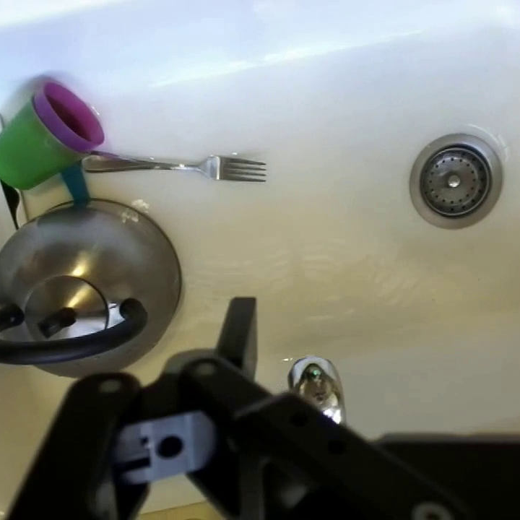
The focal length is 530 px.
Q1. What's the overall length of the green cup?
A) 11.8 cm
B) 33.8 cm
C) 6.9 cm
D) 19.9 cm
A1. A)

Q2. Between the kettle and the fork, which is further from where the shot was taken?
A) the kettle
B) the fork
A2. B)

